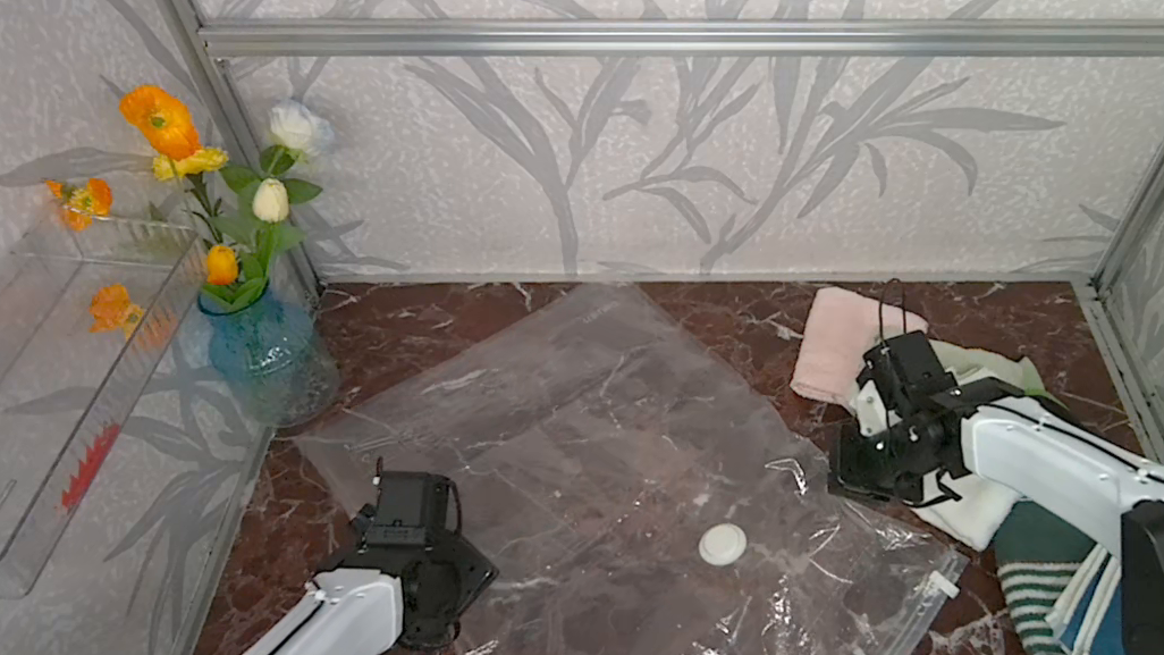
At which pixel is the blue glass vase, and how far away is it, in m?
(266, 353), 0.986 m
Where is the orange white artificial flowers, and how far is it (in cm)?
(247, 206), 91.1 cm
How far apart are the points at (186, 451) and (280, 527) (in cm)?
14.3
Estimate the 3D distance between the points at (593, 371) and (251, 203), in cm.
45.6
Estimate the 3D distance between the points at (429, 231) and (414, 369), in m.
0.214
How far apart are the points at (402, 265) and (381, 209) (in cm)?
10.7
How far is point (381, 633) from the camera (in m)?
0.606
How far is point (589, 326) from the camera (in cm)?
117.2
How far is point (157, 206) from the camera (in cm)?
91.9
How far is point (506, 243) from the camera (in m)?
1.228
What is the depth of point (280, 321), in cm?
99.2
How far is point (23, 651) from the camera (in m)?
0.738
